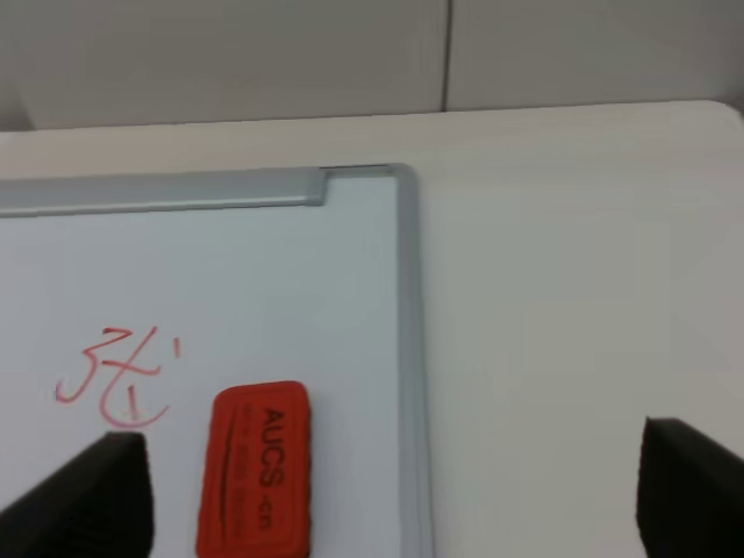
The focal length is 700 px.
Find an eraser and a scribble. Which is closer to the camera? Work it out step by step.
Eraser: pixel (257, 469), depth ≈ 38.3 cm
Scribble: pixel (120, 373), depth ≈ 46.8 cm
Comparison: 38.3 < 46.8
Closer: eraser
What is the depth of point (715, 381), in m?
0.43
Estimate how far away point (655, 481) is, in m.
0.11
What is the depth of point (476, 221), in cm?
55.1
